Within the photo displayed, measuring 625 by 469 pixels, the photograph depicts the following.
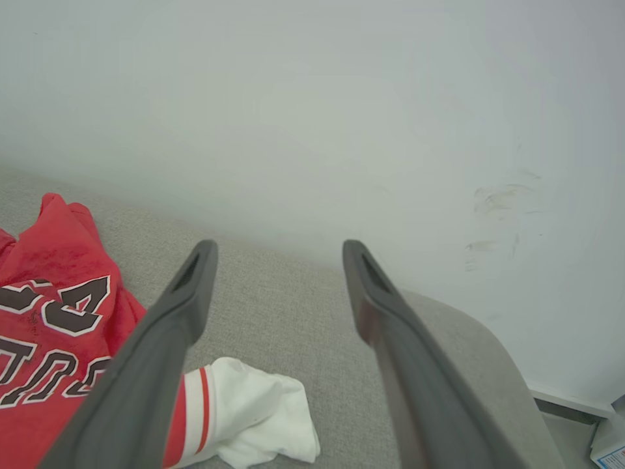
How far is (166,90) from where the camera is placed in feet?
1.665

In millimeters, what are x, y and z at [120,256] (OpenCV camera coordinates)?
(-210, 24, 324)

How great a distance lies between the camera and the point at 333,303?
1.256ft

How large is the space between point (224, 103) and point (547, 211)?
0.561m

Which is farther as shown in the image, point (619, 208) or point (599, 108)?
point (619, 208)

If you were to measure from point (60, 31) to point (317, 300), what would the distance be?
0.607 meters

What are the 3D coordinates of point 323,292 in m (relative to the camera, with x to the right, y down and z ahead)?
(0.012, 0.070, 0.394)

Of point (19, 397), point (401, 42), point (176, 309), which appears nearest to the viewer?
point (176, 309)

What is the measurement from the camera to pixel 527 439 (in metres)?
0.323

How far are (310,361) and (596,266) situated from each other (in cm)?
58.6

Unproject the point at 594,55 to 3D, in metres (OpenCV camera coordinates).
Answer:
(0.375, -0.239, 0.440)

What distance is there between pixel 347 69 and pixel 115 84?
39.4 centimetres

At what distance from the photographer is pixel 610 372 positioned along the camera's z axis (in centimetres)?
72.5

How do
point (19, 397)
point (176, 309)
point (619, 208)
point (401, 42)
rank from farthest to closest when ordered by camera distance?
point (619, 208)
point (401, 42)
point (19, 397)
point (176, 309)

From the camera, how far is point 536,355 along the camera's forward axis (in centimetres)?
72.0

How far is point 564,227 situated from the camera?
1.855 feet

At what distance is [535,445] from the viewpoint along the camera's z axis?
0.322 m

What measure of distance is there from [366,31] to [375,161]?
190 mm

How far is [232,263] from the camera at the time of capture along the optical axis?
381mm

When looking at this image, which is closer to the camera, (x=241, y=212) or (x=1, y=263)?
(x=1, y=263)

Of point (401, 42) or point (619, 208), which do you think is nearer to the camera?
point (401, 42)

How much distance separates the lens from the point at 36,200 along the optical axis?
1.185 ft

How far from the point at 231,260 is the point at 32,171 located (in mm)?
578
